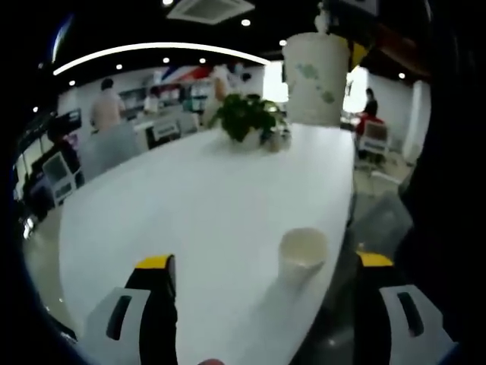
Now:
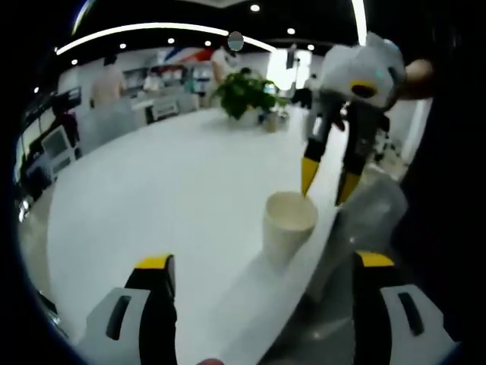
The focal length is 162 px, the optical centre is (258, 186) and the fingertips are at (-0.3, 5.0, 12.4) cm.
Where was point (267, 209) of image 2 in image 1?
[282, 244]
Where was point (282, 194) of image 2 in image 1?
[296, 230]
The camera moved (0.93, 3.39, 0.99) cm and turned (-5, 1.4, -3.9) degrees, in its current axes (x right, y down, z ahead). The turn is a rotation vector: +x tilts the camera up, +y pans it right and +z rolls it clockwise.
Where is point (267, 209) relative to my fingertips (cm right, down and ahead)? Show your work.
In image 1: (282, 244)
Lens distortion: too large to triangulate
Estimated depth: about 21.5 cm
Right of the camera = (x - centre x) * depth / focal length = (267 - 258) * 21.5 / 162 = 1.2 cm
Down from the camera = (y - centre y) * depth / focal length = (209 - 186) * 21.5 / 162 = 3.1 cm
Offset = (right, down, depth) - fingertips = (1.2, 3.1, 21.5) - (-0.3, 5.0, 12.4) = (1.5, -1.9, 9.1) cm
If I closed now, would that point be between the fingertips? no
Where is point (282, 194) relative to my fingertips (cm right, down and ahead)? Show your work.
In image 1: (296, 230)
Lens distortion: too large to triangulate
Estimated depth: about 22.8 cm
Right of the camera = (x - centre x) * depth / focal length = (282 - 258) * 22.8 / 162 = 3.4 cm
Down from the camera = (y - centre y) * depth / focal length = (194 - 186) * 22.8 / 162 = 1.1 cm
Offset = (right, down, depth) - fingertips = (3.4, 1.1, 22.8) - (-0.3, 5.0, 12.4) = (3.7, -3.9, 10.4) cm
If I closed now, would that point be between the fingertips? no
